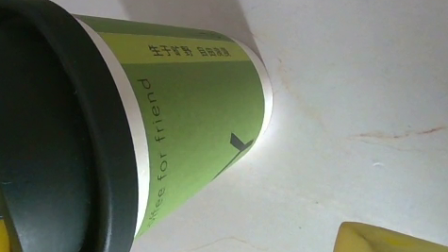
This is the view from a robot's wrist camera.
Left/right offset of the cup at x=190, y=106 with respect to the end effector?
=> 0.5 cm to the right, roughly.
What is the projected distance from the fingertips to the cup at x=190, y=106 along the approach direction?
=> 3.1 cm forward.
